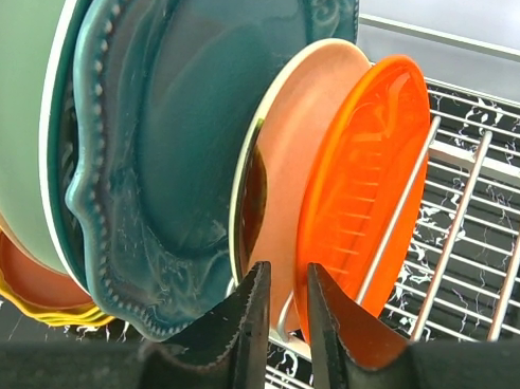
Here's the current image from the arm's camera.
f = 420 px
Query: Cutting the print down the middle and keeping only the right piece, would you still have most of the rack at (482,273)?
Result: yes
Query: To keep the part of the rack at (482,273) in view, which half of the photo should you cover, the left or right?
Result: left
